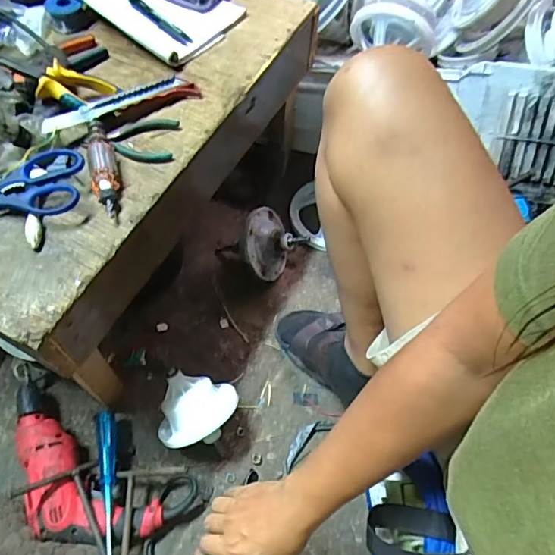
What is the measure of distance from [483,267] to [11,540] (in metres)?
0.636

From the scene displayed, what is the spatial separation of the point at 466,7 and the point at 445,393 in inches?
29.07

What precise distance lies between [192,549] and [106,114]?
1.901ft

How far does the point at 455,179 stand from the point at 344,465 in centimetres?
26.6

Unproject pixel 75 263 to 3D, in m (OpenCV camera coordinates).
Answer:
(-0.214, -0.015, 0.505)

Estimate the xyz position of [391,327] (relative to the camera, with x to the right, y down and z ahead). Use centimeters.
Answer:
(11.3, 5.1, 49.5)

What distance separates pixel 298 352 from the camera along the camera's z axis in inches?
30.68

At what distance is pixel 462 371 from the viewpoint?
356mm

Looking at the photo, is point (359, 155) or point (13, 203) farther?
point (13, 203)

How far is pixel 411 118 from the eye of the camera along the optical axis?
438 mm

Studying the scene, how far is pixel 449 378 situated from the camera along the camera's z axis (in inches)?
14.20

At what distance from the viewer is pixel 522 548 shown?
25.8cm

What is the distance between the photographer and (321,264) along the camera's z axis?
36.35 inches

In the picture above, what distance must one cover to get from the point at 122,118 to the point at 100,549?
558mm

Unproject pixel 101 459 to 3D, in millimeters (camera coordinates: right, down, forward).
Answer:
(-247, 255, 656)

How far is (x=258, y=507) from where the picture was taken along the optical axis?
1.605 ft

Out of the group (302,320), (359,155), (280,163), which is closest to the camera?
(359,155)

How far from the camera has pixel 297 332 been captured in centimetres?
78.6

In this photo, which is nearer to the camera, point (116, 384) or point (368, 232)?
point (368, 232)

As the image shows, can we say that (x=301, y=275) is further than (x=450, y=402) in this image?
Yes

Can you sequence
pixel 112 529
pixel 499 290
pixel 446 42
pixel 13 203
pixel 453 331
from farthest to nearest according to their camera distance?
pixel 446 42 > pixel 112 529 > pixel 13 203 > pixel 453 331 > pixel 499 290

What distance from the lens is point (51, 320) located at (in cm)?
46.9

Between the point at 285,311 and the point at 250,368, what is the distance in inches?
4.75
